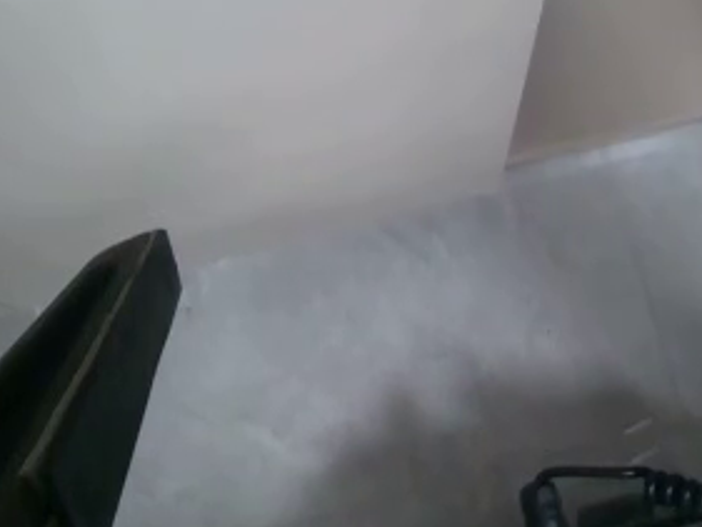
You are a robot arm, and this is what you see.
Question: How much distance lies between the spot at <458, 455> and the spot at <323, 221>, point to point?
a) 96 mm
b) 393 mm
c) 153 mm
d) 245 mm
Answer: d

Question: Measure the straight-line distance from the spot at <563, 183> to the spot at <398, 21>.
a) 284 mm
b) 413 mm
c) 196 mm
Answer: b

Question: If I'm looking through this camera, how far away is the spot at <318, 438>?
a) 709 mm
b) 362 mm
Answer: a

